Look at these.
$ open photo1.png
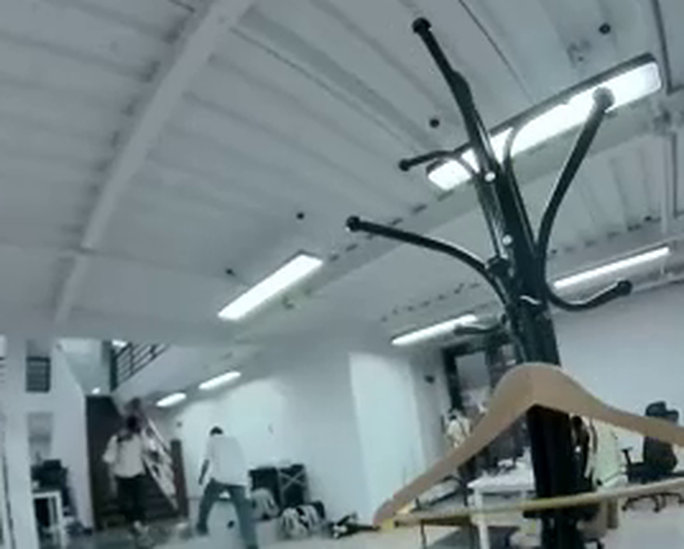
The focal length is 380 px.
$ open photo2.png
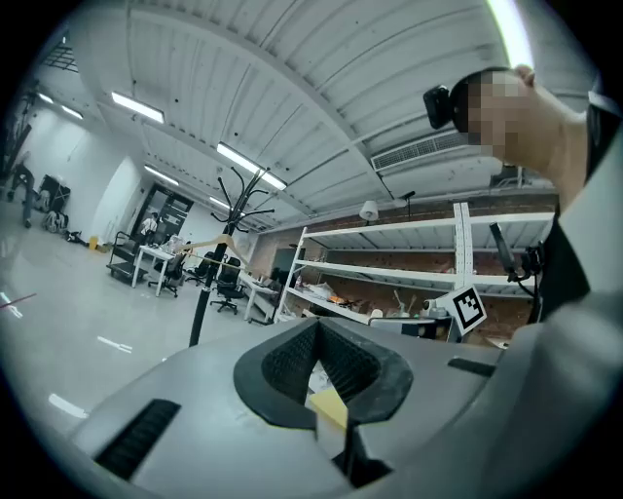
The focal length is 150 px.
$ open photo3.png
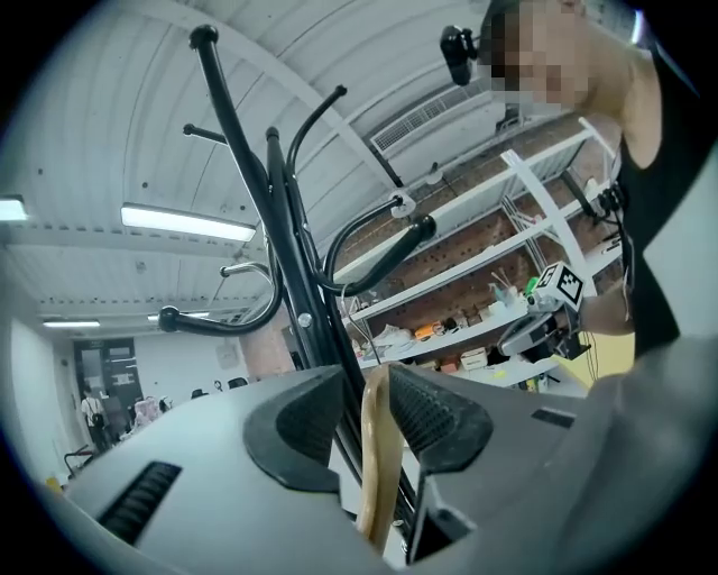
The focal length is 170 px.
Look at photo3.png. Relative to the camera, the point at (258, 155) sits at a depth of 3.7 feet.
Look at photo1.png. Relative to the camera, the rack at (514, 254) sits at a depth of 1.5 feet.
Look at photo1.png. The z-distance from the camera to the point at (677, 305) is 13.3 feet.
